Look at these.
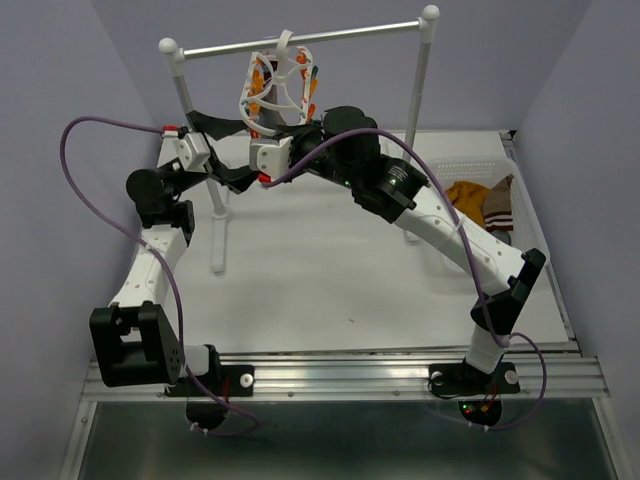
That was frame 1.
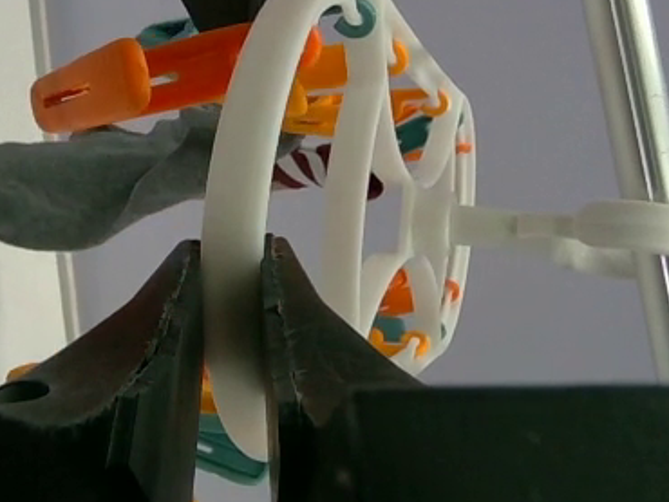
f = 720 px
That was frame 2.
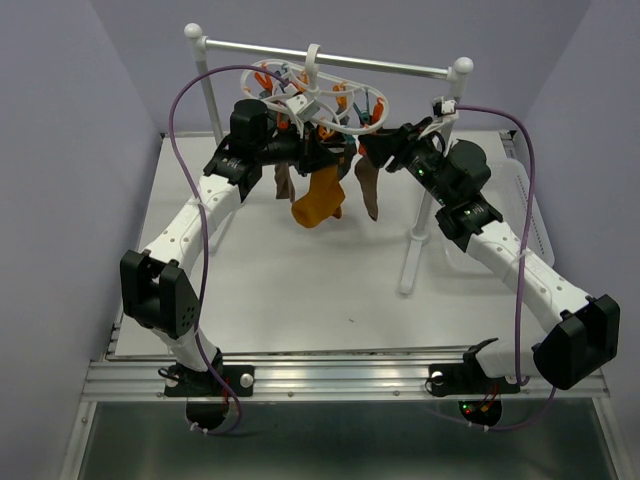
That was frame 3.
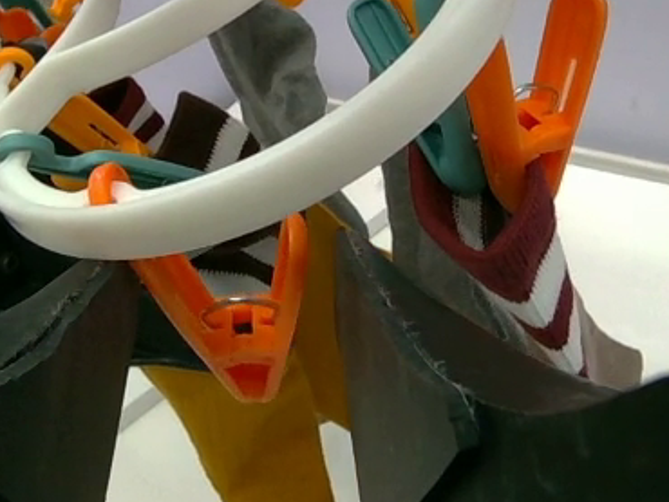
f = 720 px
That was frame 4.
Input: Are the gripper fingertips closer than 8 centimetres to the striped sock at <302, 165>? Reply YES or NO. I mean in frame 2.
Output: YES
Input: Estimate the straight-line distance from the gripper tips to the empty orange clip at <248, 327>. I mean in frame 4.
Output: approximately 1.8 centimetres
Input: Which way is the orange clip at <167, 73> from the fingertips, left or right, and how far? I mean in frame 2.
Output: left by 1.5 centimetres
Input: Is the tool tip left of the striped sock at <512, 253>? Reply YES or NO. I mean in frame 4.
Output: YES
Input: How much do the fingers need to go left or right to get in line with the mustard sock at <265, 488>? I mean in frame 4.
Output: right by 0.7 centimetres
